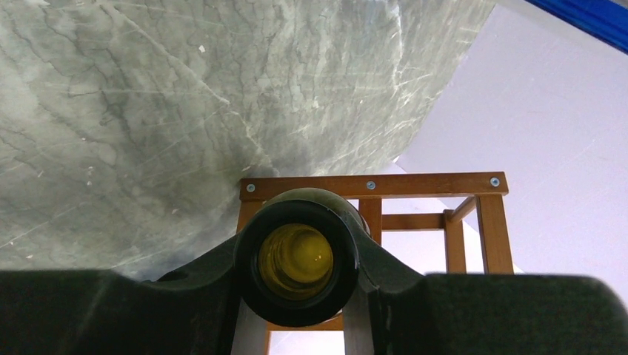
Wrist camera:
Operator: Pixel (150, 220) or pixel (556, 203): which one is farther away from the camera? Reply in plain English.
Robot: Of pixel (150, 220) and pixel (556, 203), the camera is farther from pixel (556, 203).
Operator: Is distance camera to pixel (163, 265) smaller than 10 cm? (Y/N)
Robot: N
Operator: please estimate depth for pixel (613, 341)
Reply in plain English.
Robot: Along the camera's viewing axis, pixel (613, 341) is 3.0 cm out.
